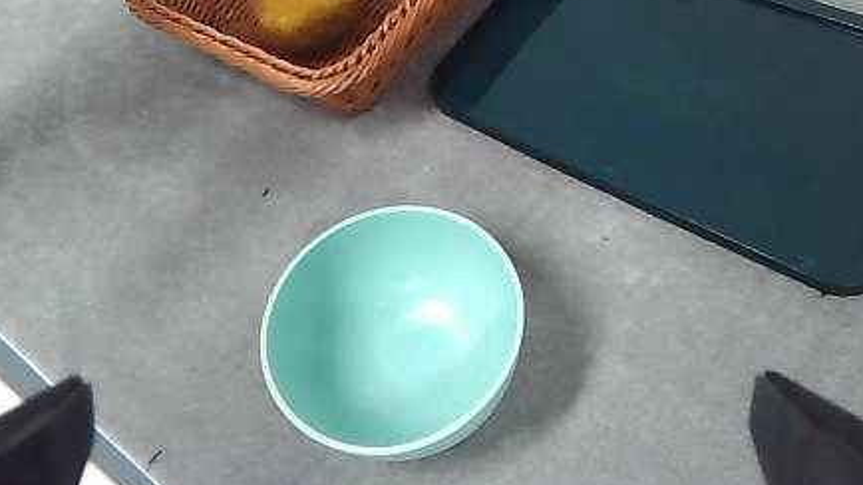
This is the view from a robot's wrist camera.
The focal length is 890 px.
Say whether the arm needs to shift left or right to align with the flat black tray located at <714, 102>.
That's right.
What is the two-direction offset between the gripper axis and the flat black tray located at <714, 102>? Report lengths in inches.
Go 6.2 in to the right and 2.4 in down.
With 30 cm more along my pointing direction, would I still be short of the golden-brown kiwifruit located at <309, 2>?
yes
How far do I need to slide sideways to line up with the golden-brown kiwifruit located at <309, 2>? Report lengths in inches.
Approximately 2.6 in to the left.
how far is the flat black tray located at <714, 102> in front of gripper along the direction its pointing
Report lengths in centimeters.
Around 36.4 cm to go.
